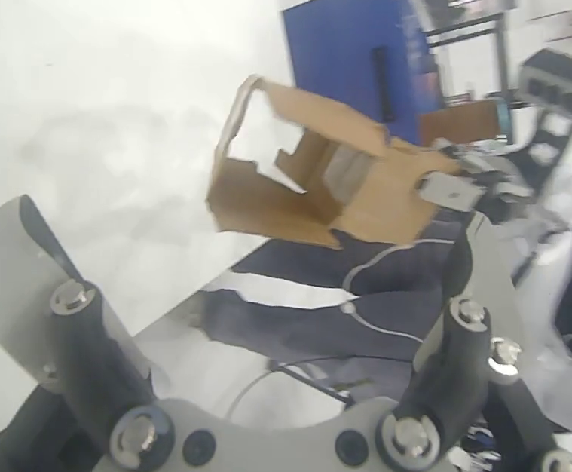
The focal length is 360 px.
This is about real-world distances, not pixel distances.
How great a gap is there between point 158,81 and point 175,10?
0.317ft

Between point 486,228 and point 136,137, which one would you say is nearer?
point 486,228

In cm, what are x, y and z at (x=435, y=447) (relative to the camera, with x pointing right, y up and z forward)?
(2.5, -3.5, 6.2)

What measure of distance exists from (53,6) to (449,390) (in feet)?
1.148

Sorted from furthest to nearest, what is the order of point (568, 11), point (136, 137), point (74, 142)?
1. point (568, 11)
2. point (136, 137)
3. point (74, 142)

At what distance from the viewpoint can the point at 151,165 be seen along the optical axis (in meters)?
0.344

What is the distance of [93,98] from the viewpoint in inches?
11.31

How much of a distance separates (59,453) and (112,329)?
0.028m

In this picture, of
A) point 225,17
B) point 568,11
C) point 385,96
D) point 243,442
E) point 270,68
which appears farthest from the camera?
point 568,11

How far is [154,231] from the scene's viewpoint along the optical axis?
347 millimetres

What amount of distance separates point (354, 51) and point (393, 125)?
16.2 cm

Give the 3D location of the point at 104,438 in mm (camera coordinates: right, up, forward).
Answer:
(-32, -35, 64)

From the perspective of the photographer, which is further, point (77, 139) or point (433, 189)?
point (77, 139)

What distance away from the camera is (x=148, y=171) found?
34.0 cm

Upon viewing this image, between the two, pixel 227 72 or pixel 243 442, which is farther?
pixel 227 72

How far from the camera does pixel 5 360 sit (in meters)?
0.234

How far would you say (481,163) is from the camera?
0.264 m

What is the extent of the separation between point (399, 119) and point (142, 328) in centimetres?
57.1

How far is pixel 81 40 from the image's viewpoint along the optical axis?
0.910 ft

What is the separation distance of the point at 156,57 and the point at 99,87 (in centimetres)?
8.3

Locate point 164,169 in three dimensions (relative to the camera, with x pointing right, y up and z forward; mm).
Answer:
(-123, 67, 359)

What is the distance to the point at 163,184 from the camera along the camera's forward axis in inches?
14.06

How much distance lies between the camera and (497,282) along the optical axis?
0.313ft
